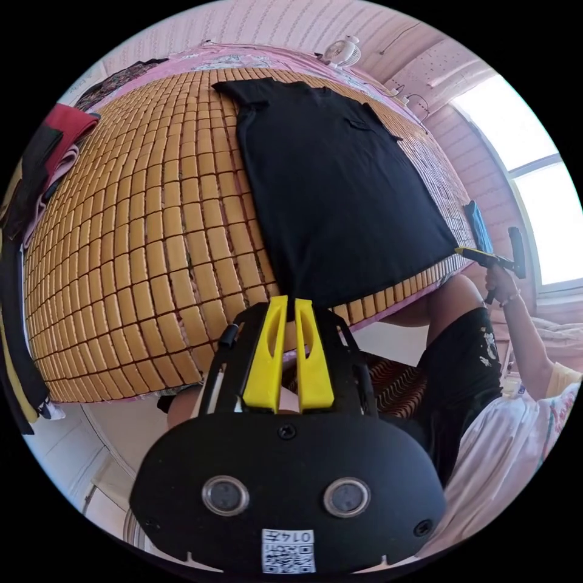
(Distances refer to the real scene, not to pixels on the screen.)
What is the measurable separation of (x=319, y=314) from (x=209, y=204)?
0.563 ft

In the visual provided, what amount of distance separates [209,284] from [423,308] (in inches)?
21.16

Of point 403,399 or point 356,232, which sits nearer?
point 356,232

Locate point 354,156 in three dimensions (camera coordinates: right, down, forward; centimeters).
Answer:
(11.3, -26.0, 24.3)

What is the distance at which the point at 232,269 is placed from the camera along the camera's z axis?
16.8cm

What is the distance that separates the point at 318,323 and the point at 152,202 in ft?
0.726

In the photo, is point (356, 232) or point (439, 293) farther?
point (439, 293)

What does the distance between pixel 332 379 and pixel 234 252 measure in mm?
154

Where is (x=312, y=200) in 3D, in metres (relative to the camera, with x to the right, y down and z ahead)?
(0.024, -0.125, 0.200)

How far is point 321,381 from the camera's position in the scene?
0.220 ft

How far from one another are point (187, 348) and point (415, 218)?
438mm

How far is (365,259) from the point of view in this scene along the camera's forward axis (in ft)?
0.719

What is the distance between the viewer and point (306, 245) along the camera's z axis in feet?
0.631

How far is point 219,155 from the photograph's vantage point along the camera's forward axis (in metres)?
0.168

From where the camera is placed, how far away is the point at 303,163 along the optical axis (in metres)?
0.201

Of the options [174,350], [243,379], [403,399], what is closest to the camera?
[243,379]

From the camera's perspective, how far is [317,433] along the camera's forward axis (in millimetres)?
44

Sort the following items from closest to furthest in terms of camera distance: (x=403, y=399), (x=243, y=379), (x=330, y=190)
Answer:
(x=243, y=379) < (x=330, y=190) < (x=403, y=399)

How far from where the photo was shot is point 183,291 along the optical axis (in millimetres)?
148

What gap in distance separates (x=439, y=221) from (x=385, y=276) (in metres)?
0.319

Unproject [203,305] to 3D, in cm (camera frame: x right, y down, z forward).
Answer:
(-9.0, 0.9, 15.4)

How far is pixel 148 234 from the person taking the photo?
0.137m
